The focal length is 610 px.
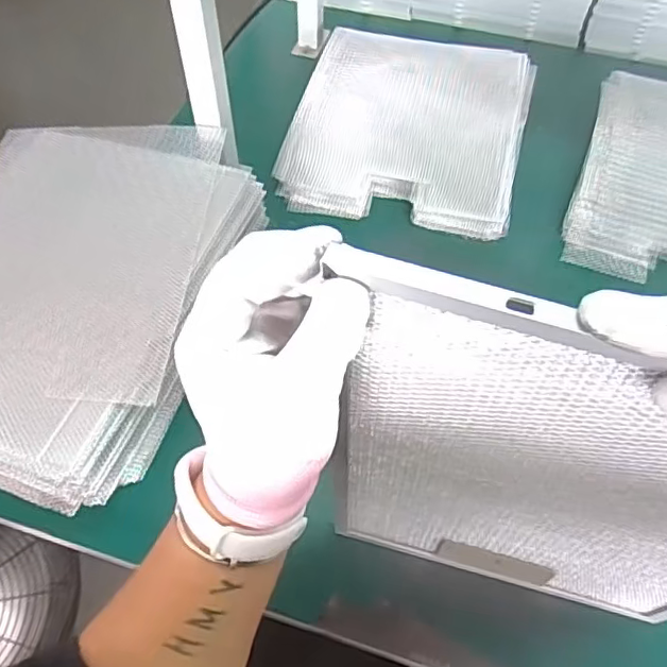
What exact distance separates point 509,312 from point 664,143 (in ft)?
2.12

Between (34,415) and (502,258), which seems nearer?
(34,415)

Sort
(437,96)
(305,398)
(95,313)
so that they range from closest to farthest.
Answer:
(305,398)
(95,313)
(437,96)

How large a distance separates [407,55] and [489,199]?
28.6 centimetres

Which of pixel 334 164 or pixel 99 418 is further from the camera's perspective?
pixel 334 164

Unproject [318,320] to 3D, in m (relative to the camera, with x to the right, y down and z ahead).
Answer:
(-0.006, -0.005, 0.244)

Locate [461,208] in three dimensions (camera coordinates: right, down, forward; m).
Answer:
(0.146, -0.142, 0.696)

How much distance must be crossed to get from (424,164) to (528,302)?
1.799ft

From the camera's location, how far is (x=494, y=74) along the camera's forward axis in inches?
32.26

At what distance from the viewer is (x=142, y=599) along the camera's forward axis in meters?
0.33

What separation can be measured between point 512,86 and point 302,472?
27.66 inches

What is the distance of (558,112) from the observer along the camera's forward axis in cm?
83.1

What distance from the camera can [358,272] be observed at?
9.09 inches

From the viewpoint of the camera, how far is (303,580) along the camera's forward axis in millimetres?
485

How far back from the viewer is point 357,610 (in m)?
0.48

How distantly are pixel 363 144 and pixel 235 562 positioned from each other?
22.21 inches

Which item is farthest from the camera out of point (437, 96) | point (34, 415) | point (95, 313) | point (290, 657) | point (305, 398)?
point (437, 96)

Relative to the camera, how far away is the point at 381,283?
0.755ft

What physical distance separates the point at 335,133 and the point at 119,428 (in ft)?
1.47

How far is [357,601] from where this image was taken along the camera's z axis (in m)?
0.48

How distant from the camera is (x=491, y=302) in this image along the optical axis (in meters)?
0.22

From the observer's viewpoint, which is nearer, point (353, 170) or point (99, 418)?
point (99, 418)

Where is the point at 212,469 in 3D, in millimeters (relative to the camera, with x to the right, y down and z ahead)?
(-56, 64, 285)
